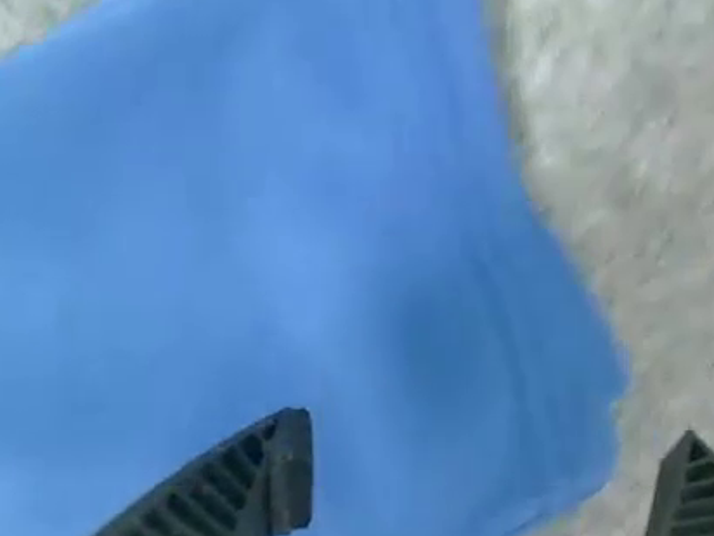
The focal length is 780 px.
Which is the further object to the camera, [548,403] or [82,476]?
[548,403]

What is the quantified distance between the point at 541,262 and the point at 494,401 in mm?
37

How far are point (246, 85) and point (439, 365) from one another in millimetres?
80

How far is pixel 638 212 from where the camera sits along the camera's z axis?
0.663 ft

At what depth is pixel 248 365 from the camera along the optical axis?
17.8 cm

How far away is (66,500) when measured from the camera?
16.9cm

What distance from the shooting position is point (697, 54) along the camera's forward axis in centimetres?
20.0

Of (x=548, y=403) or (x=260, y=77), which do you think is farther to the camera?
(x=548, y=403)

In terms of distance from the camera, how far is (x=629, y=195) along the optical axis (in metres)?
0.201

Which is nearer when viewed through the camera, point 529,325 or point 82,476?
point 82,476

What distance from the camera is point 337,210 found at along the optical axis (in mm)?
182

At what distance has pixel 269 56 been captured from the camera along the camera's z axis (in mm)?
174

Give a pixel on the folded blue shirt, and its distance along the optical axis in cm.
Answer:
(194, 222), 17.3 cm

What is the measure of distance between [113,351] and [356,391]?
0.056m

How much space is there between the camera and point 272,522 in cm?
11.7

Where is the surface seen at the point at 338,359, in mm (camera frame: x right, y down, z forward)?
(-4, 22, 184)

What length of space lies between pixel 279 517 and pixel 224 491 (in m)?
0.013

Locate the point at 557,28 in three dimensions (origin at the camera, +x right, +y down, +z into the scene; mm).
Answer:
(49, -58, 193)
